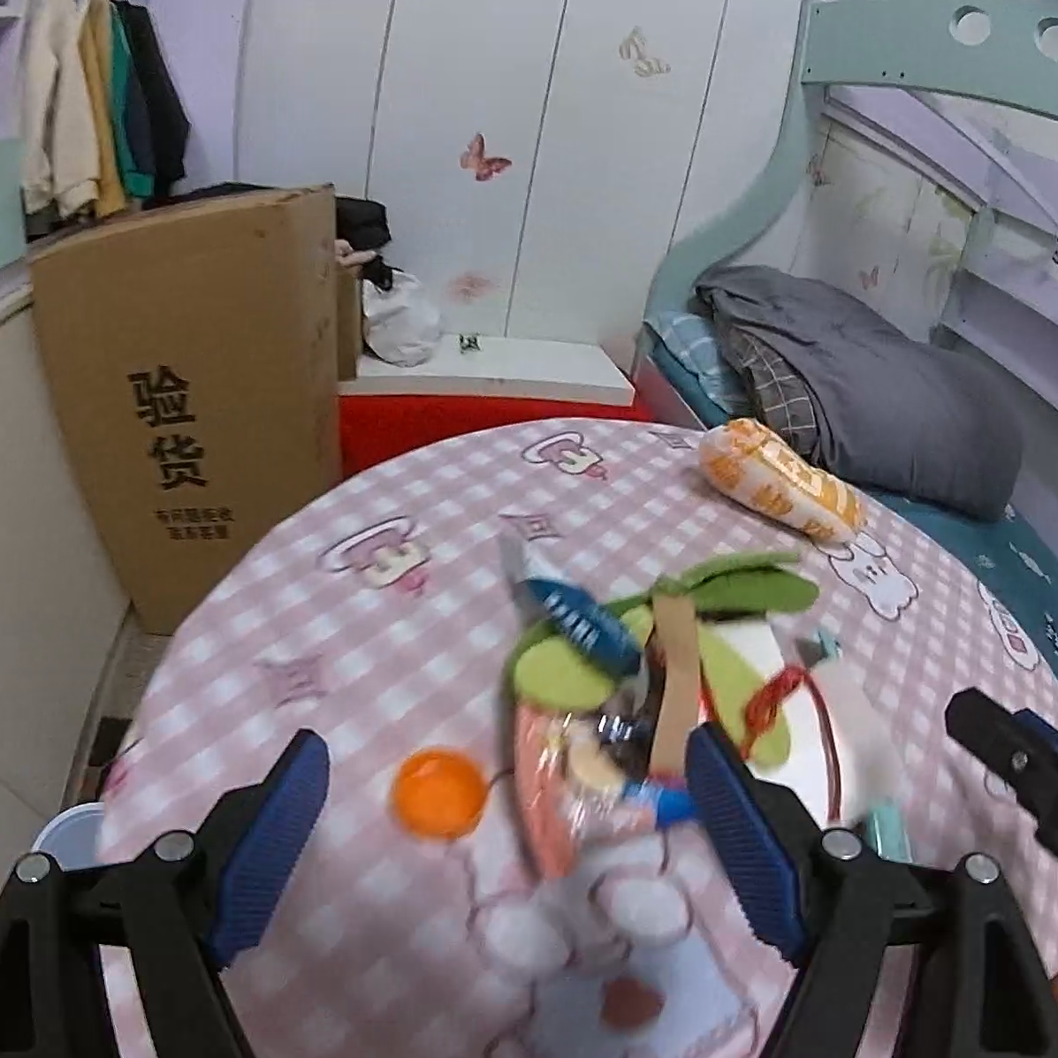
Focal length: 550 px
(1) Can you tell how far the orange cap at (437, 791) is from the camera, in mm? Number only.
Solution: 164
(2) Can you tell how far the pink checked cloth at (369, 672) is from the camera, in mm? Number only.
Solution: 205
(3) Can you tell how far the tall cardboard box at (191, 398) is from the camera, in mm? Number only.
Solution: 675
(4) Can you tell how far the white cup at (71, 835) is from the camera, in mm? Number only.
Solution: 499
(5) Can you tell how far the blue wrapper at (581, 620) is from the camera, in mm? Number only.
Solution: 198
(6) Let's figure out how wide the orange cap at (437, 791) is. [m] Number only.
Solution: 0.031
